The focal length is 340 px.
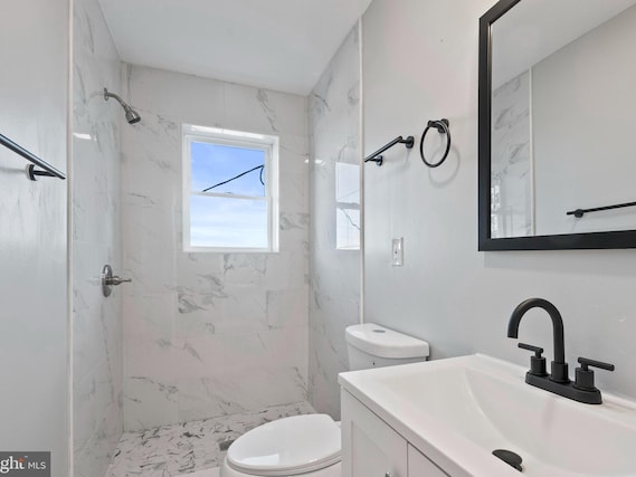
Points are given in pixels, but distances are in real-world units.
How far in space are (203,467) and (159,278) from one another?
1.17 metres

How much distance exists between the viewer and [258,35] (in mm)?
2017

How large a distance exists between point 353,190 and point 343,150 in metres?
0.29

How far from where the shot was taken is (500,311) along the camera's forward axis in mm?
958

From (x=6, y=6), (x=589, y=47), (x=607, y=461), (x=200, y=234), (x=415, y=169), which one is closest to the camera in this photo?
(x=607, y=461)

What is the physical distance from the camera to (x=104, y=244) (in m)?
1.91

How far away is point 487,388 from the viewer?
2.80 feet

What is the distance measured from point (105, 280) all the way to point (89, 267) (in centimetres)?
24

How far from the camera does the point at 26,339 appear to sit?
1078 millimetres

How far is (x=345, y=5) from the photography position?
5.80ft

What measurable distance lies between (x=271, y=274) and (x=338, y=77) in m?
1.44

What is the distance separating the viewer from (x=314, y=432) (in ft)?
4.60

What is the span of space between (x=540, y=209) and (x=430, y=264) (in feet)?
1.52

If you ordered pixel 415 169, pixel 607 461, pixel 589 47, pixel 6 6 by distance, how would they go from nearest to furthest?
pixel 607 461 → pixel 589 47 → pixel 6 6 → pixel 415 169

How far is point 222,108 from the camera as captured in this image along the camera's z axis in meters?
2.52

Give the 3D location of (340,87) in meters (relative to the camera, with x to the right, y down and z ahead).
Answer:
(0.14, -0.93, 2.11)

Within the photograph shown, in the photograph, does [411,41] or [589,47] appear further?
[411,41]

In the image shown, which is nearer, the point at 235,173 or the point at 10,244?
the point at 10,244

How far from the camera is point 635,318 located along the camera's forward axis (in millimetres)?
657

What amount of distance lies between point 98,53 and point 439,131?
5.81 ft

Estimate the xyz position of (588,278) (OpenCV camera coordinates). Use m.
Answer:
(0.60, 0.09, 0.74)

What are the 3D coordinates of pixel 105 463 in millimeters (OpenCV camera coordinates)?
(-1127, 1196, 1875)
